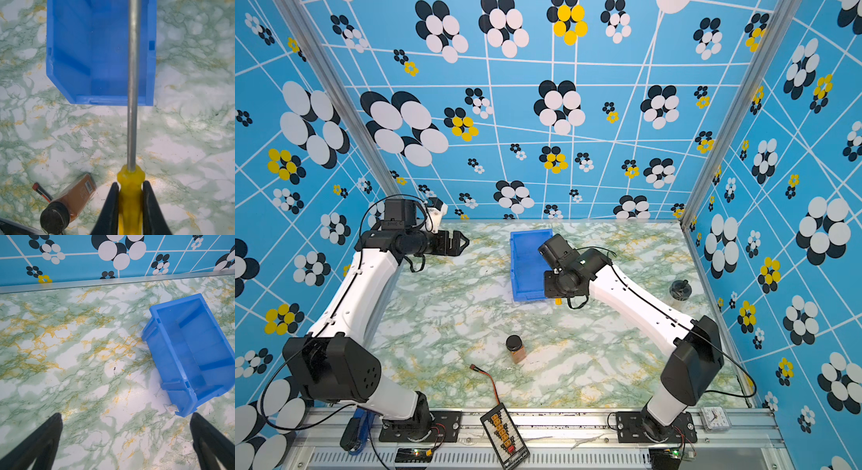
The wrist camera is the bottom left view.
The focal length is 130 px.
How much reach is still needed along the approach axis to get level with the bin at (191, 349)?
0.294 meters or so.

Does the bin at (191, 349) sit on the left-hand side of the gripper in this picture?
no

